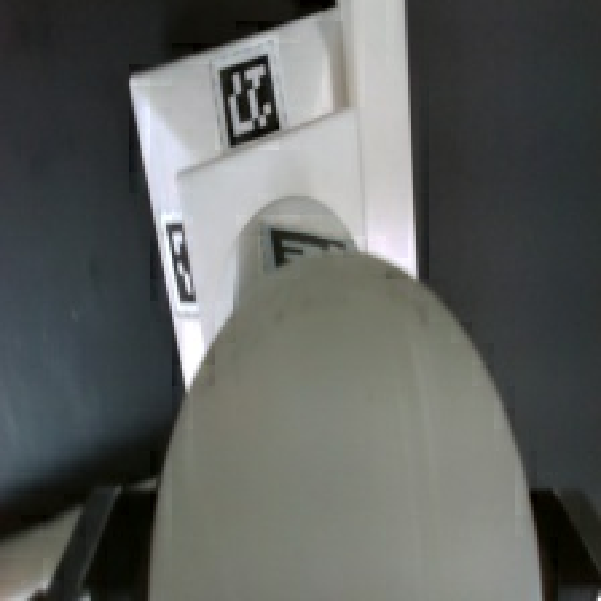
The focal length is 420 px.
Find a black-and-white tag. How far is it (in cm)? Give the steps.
Pixel: (248, 81)
Opposite edges: (215, 99), (279, 89)
Size in pixels = sqrt((279 - 215)^2 + (99 - 89)^2) = 65 px
Real size ≈ 2.6 cm
Depth = focal length * real size / size in pixels = 420 * 2.6 / 65 = 16.8 cm
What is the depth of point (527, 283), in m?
0.227
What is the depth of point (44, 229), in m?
0.190
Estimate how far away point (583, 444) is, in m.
0.254
